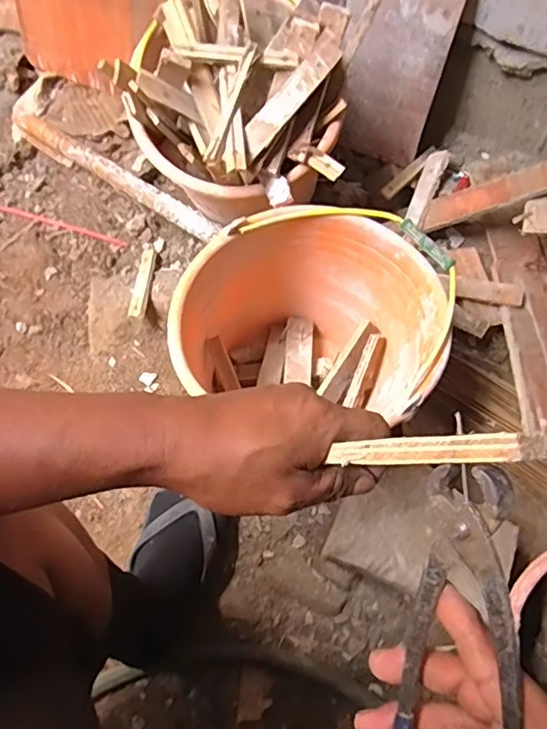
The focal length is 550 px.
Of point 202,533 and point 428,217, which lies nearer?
point 202,533

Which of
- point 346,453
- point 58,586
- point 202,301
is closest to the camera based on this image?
point 346,453

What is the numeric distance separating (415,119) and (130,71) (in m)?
0.46

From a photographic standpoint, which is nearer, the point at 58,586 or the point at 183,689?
the point at 58,586

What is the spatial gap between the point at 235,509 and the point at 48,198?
86.2cm

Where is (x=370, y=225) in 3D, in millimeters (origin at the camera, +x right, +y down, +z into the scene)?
(118, -168, 668)

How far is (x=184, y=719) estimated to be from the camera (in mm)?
690

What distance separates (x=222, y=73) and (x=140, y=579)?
0.63 meters

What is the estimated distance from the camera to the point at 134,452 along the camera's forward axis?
0.854 ft

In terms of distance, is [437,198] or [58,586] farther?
[437,198]

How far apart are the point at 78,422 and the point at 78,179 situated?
33.05 inches

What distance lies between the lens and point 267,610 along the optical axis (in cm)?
73.7

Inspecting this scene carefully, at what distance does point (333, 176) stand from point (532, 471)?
0.49 meters

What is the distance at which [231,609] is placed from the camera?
0.73 metres

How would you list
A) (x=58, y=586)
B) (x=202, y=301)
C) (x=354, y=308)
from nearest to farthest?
(x=58, y=586) < (x=202, y=301) < (x=354, y=308)

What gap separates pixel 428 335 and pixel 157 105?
1.492 ft

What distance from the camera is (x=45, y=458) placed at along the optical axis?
25.1cm

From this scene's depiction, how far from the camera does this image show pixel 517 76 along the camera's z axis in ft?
2.81

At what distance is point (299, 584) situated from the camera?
29.04 inches

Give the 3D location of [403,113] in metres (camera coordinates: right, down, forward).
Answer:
(0.212, -0.409, 0.899)

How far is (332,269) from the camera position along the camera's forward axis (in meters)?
0.74

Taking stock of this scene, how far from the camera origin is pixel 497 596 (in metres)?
0.23

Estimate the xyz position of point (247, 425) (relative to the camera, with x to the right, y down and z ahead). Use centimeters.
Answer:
(-1.3, 3.0, 27.1)
